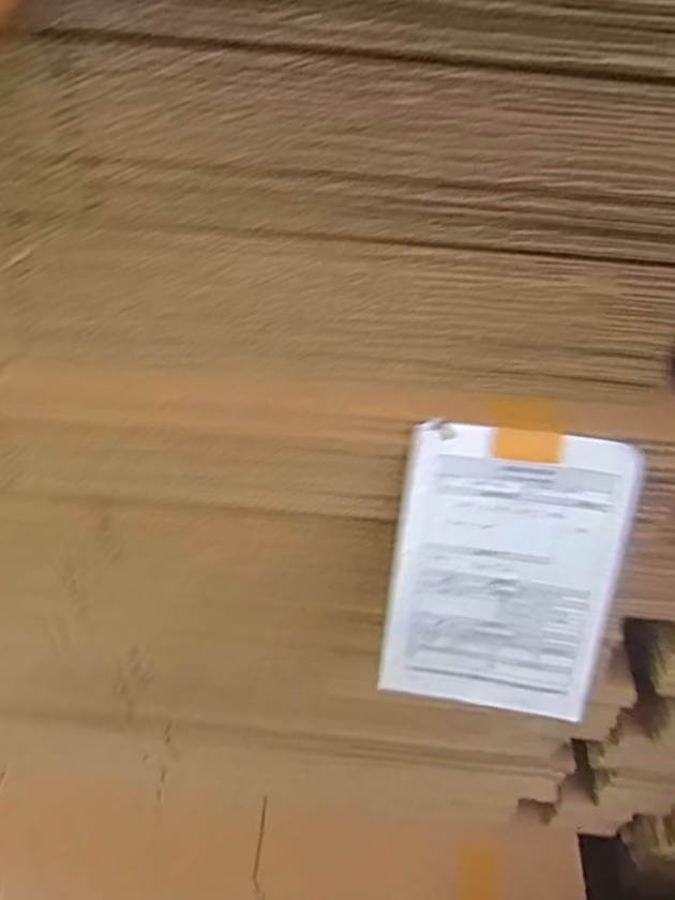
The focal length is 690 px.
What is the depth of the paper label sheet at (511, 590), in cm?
48.0
